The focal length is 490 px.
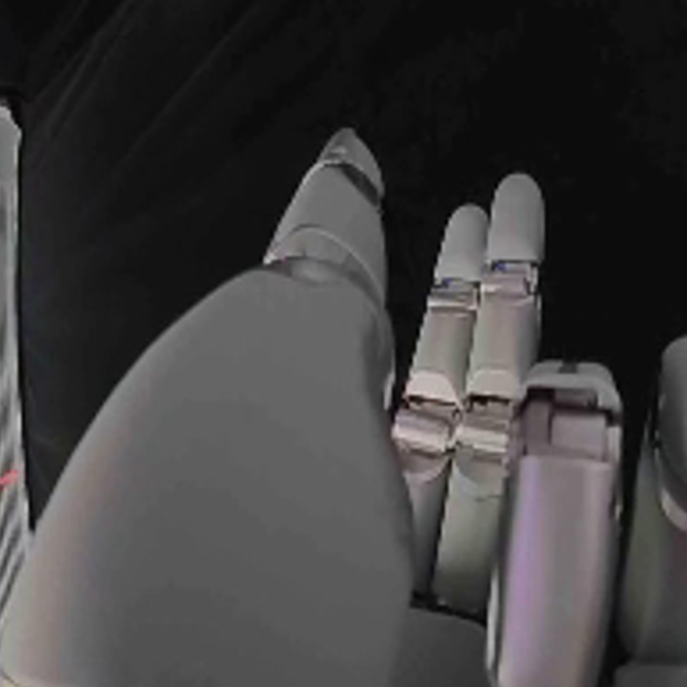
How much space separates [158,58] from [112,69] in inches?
7.91

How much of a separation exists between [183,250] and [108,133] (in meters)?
0.391

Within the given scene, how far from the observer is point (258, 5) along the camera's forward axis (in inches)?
27.67

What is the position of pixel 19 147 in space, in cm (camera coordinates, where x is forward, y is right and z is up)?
(132.9, -108.0, 51.5)

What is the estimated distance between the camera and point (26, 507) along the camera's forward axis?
3.798ft

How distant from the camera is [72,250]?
1.038 metres

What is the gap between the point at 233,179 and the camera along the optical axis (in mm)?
731

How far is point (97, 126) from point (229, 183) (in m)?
0.518

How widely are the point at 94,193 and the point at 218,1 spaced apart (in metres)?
0.471

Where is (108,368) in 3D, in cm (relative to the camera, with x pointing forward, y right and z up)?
(92.8, -48.9, -4.3)

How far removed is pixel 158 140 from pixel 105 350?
0.367 metres

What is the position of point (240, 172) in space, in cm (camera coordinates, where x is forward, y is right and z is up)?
(72.3, -16.2, 21.5)

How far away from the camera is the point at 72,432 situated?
1016 mm

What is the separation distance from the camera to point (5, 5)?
3.349 ft

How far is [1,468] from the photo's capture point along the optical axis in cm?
113.0

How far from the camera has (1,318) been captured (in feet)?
3.943

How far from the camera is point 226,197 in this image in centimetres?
74.1
